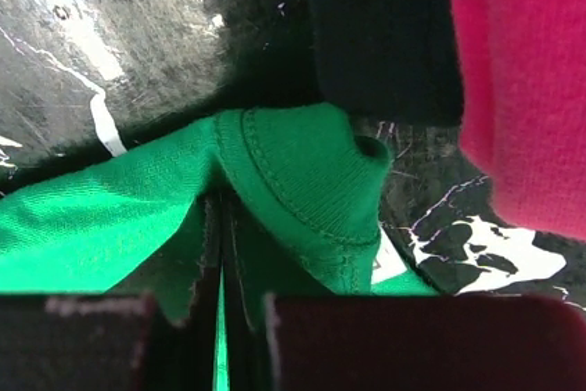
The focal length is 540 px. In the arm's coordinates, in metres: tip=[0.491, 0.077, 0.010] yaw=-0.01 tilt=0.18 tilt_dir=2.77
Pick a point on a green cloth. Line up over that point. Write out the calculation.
Green cloth: pixel (72, 233)
Where the gripper would land: (222, 192)
Error right in the picture ~ -0.039 m
Error up in the picture ~ -0.006 m
Picture right, in the arm's axes = (cos(yaw), sin(yaw)) = (cos(-0.01), sin(-0.01)) = (1.000, -0.010)
Picture up, in the arm's axes = (-sin(yaw), cos(yaw)) = (0.010, 1.000)
Move = error right * picture right + error up * picture up = -0.039 * (1.000, -0.010) + (-0.006) * (0.010, 1.000) = (-0.039, -0.006) m
Target = tip + move = (0.491, 0.077) + (-0.039, -0.006) = (0.452, 0.071) m
Length of the move = sqrt((-0.039)**2 + (-0.006)**2) = 0.039 m
Lined up to begin with (within 0.02 m)? 0.039 >= 0.02, so no
